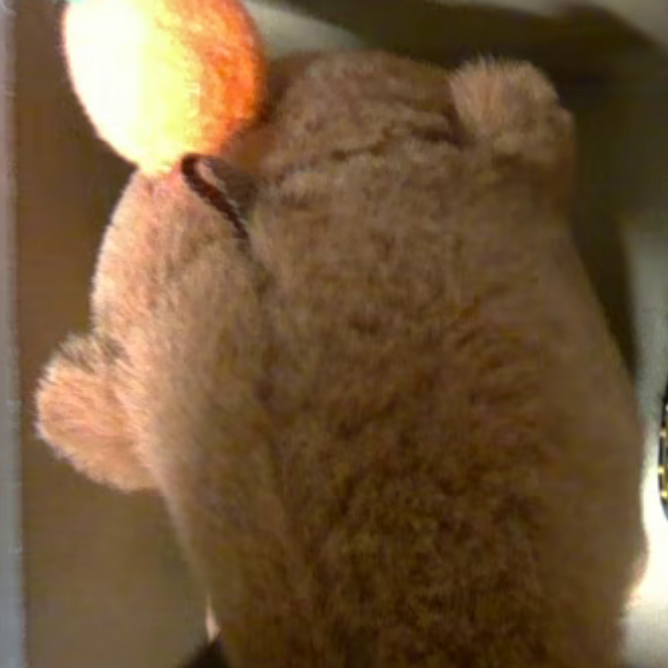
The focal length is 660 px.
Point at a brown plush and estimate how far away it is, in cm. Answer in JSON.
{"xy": [340, 374], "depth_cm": 7.2}
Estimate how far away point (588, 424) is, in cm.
7.6
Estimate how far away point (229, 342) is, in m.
0.075
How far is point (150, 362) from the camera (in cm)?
7.7
